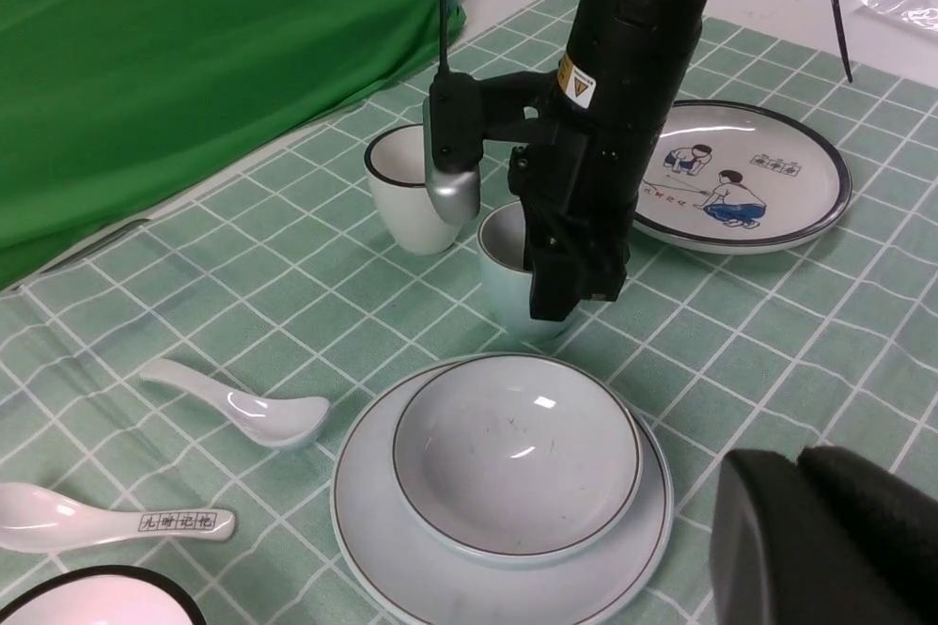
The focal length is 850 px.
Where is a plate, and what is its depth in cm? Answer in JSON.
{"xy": [378, 549], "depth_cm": 44.0}
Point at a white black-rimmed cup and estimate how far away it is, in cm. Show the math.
Position in the image: (407, 193)
Edge pixels: (386, 130), (430, 253)
Apparent span = √((430 − 386)² + (253 − 130)²) = 131 px
True span ≈ 9.2 cm
Depth = focal length × true span / apparent span = 850 × 9.2 / 131 = 59.7 cm
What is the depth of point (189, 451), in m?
0.50
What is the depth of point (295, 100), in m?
0.75
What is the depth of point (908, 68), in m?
0.78
